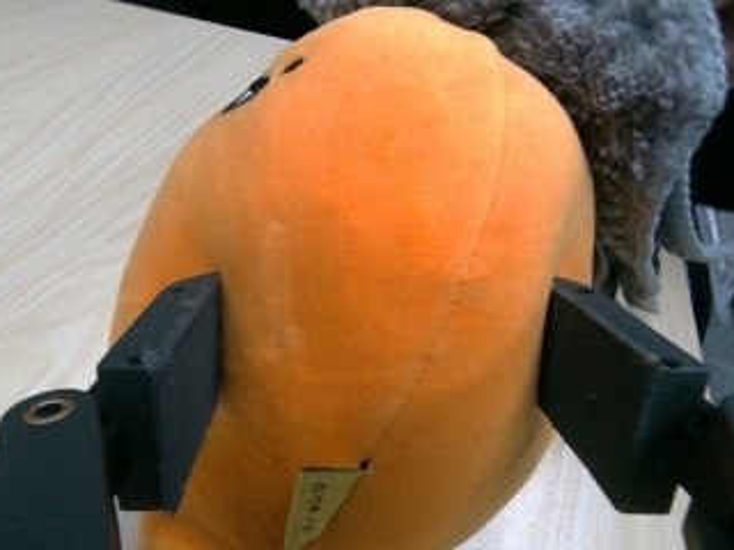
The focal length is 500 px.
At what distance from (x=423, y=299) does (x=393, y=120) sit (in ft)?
0.091

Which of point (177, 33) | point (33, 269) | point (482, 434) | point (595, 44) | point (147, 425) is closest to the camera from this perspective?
point (147, 425)

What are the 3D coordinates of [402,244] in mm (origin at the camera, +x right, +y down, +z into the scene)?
(5, -5, 74)

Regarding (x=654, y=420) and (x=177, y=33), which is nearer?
(x=654, y=420)

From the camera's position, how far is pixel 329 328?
0.249 feet

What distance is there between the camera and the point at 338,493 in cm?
7.9

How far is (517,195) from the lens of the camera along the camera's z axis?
0.079m

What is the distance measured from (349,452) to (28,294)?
17.2cm

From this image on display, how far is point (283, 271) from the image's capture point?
0.077 meters

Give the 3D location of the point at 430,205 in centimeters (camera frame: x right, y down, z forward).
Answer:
(0.9, -1.0, 7.5)

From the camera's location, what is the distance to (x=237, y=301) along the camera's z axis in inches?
3.21

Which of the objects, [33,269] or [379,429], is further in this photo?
[33,269]

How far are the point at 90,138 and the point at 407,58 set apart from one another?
0.842 feet

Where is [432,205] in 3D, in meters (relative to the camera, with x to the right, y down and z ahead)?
(0.010, -0.010, 0.075)

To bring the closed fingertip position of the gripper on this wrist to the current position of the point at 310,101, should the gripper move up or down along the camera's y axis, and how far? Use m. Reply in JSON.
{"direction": "up", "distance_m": 0.034}

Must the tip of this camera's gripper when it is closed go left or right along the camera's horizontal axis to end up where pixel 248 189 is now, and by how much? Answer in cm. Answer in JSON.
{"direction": "left", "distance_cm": 2.1}

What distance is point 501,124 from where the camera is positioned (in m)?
0.079

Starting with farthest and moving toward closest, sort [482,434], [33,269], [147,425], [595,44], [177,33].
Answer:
1. [177,33]
2. [33,269]
3. [595,44]
4. [482,434]
5. [147,425]

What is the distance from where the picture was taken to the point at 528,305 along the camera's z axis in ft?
0.266

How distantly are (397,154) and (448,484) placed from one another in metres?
0.054

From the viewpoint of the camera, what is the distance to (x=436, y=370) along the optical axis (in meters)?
0.076

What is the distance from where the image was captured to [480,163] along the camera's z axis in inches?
3.03

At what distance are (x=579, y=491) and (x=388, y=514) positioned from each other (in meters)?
0.106

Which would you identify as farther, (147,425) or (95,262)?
(95,262)

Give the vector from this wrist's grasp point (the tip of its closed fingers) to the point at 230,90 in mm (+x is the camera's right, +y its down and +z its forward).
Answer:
(-96, -134, 224)

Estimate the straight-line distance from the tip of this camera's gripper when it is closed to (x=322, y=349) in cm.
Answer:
3.8

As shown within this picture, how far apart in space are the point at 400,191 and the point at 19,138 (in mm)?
283
